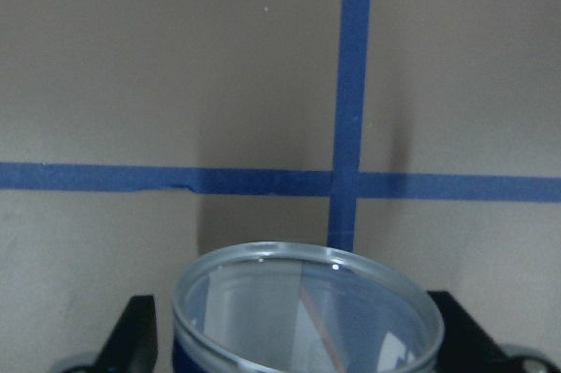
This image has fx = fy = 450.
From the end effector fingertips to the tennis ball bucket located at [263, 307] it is 0.9 cm.
